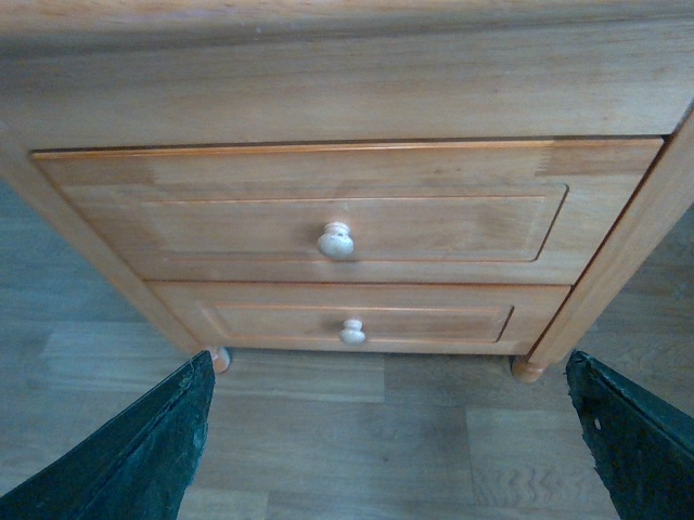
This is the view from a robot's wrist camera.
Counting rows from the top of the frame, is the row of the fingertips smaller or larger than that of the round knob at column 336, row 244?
larger
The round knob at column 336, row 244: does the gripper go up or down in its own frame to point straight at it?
down
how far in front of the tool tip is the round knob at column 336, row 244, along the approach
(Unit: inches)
7.1in
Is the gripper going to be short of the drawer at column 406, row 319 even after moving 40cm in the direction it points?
no
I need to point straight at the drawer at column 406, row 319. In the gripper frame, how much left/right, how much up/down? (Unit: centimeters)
4.6cm to the right, 17.9cm down
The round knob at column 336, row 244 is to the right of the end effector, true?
no
